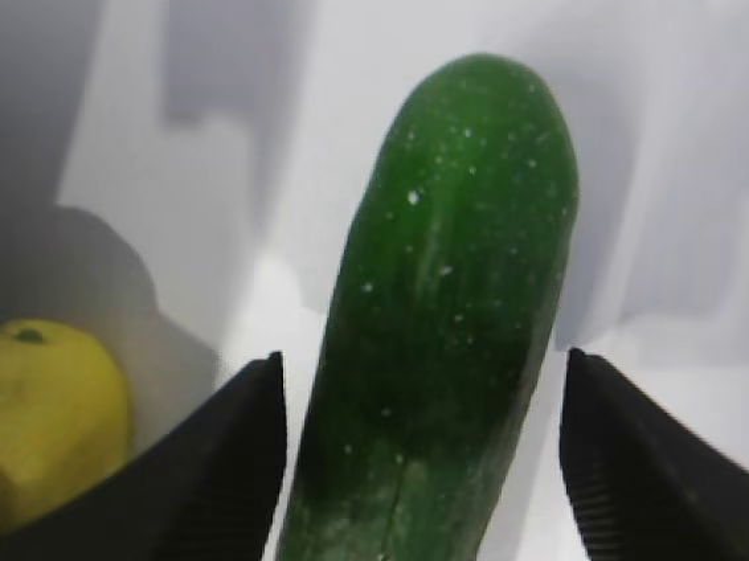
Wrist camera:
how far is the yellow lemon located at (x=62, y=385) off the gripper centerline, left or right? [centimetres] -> left by 7.3
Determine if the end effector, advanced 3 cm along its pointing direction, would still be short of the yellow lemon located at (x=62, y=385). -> No
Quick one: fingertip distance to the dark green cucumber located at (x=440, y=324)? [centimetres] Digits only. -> 2.3
